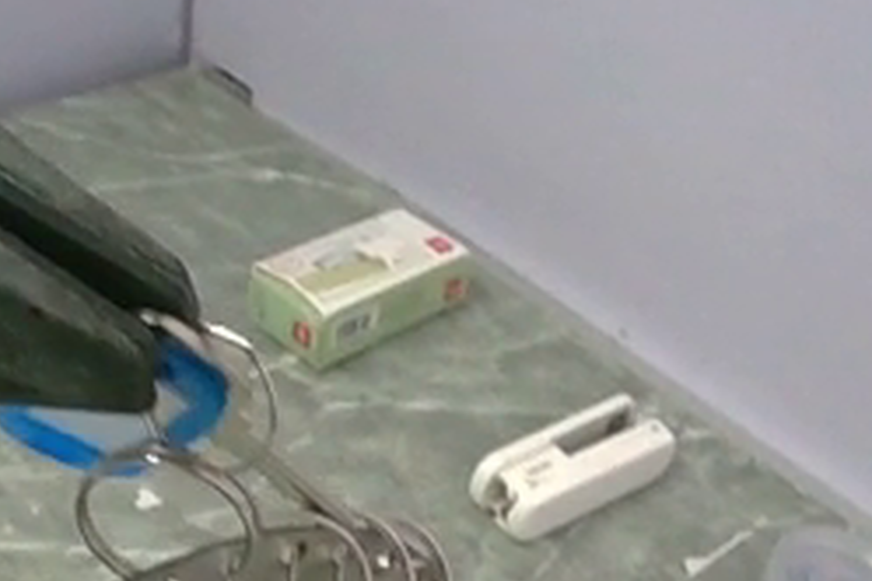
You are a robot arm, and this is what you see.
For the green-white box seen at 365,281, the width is 6.2 centimeters.
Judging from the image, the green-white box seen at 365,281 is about 11.9 centimeters long.
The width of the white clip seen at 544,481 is 4.3 centimeters.
